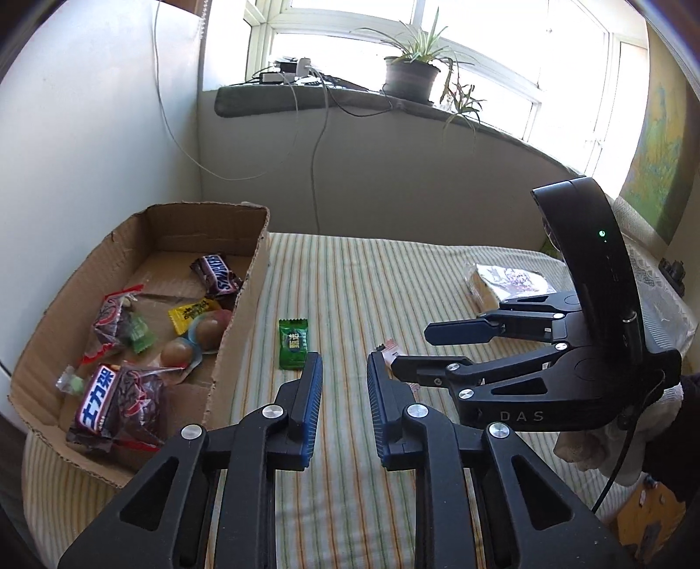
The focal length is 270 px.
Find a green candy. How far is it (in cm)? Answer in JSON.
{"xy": [292, 331], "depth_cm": 21.7}
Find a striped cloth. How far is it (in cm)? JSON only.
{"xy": [346, 512], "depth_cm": 12.0}
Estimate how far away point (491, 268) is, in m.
0.287
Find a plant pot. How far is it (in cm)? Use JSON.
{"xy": [409, 79], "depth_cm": 48.5}
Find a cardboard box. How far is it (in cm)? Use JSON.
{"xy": [152, 250], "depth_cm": 26.2}
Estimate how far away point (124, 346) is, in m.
0.165
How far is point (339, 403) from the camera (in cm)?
18.1
